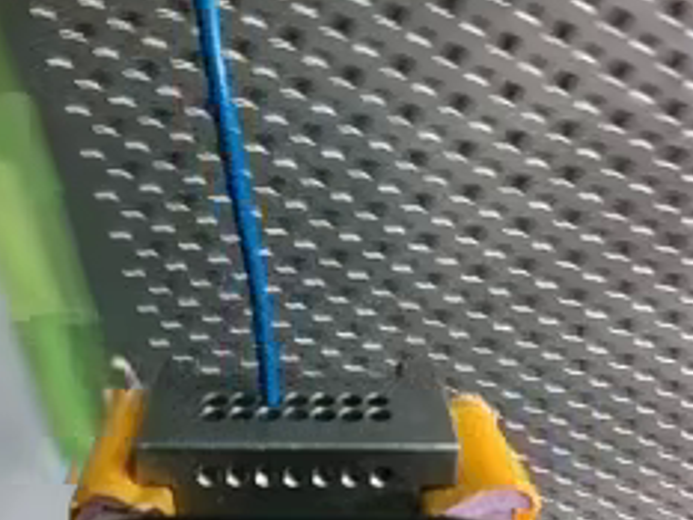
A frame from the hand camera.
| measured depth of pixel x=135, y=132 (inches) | 14.6 |
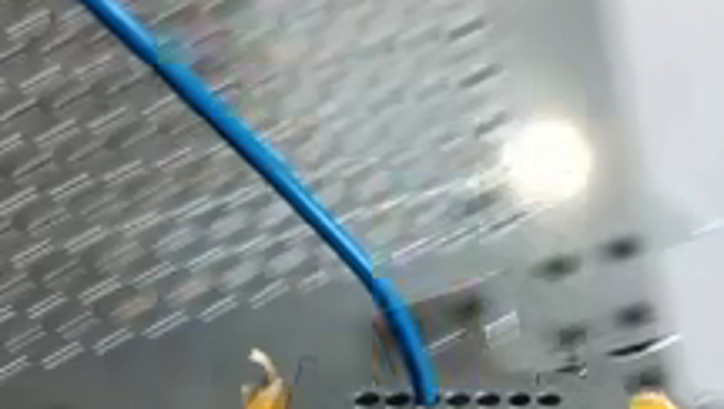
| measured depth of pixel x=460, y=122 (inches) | 16.4 |
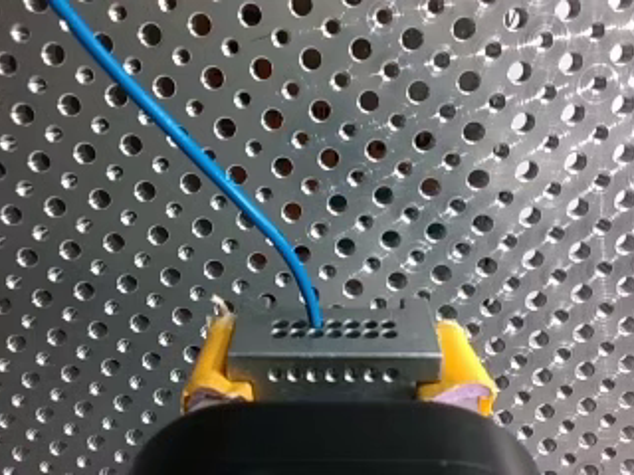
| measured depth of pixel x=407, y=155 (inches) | 9.8 |
